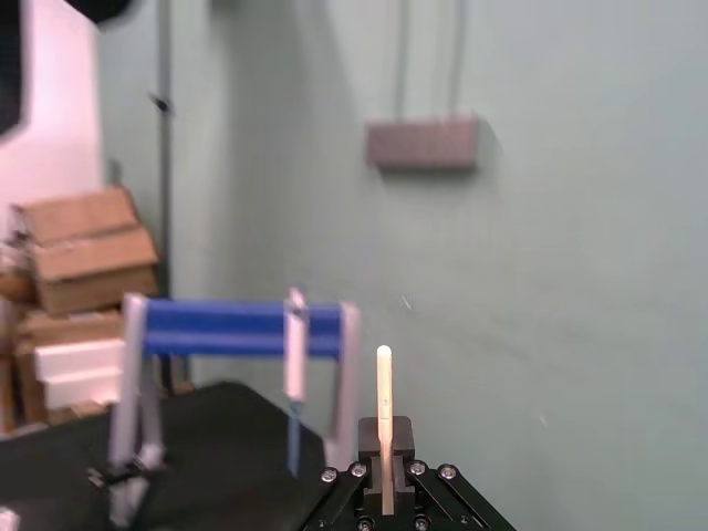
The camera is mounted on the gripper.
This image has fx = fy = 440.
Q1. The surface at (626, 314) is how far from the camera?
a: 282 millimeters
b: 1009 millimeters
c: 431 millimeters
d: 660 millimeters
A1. d

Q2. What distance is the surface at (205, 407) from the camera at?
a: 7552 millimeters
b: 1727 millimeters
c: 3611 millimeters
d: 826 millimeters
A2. d

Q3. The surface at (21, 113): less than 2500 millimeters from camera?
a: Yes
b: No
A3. a

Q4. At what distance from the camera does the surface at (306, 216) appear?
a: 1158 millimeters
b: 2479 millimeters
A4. a

